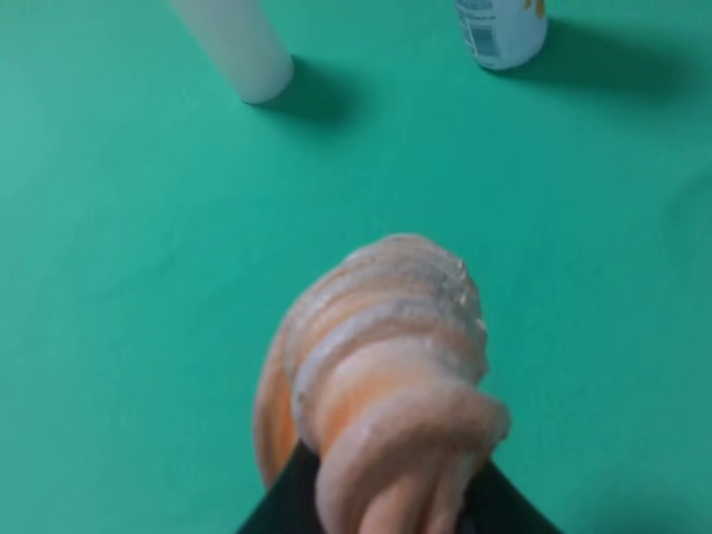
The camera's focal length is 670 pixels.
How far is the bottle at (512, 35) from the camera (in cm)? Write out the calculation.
Real size ≈ 5.3 cm
Edges: (464, 35), (545, 35)
Apparent size = 545 - 464 = 81 px
Distance from the camera = focal length * real size / apparent size = 670 * 5.3 / 81 = 43.8 cm
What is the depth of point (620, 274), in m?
0.343
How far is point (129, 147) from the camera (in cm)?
54.7
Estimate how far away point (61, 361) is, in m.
0.457
